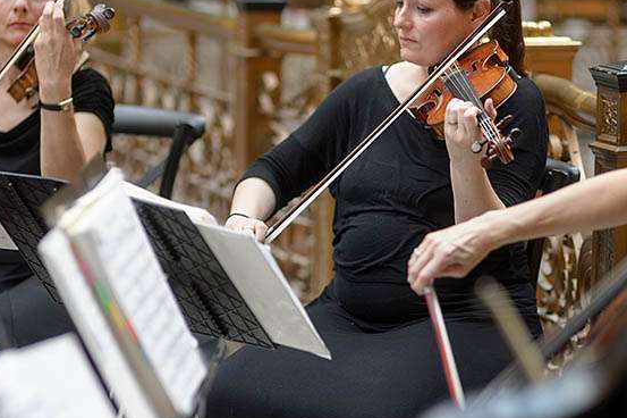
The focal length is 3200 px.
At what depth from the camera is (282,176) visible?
590cm

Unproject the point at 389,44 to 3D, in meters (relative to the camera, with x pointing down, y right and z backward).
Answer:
(-0.43, 0.20, -8.39)

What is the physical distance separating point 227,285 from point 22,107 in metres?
1.79

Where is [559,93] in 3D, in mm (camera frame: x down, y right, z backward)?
(-245, 524, -6801)

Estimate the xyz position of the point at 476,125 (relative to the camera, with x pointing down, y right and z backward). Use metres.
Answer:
(-0.13, 0.26, -5.16)

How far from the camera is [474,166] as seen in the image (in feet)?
17.1

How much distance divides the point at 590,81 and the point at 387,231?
39.5 ft

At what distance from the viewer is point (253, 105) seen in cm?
1060

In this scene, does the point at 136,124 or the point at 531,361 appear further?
the point at 136,124

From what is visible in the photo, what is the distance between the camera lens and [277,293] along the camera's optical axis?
178 inches

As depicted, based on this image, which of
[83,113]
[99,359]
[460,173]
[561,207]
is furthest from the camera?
[83,113]

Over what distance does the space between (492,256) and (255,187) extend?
1.71 ft

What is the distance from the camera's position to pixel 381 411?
5170mm

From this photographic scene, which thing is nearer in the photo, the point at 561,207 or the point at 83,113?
the point at 561,207

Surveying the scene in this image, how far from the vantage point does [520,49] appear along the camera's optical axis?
230 inches

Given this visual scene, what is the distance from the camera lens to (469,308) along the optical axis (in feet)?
18.1

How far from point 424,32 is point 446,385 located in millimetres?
676

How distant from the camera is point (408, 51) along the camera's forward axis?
5.60 metres

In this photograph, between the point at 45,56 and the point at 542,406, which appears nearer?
the point at 542,406

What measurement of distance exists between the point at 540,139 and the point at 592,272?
2.19ft

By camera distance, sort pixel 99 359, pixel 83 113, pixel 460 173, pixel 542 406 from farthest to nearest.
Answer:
pixel 83 113
pixel 460 173
pixel 99 359
pixel 542 406

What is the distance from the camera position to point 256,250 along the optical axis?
442cm

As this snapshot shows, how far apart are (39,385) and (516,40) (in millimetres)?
2843
